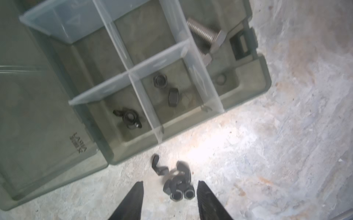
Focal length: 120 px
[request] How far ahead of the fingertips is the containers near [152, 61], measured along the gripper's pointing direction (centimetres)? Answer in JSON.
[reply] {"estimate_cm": 6.2}
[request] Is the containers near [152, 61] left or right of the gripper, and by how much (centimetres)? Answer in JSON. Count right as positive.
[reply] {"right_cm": -1.5}
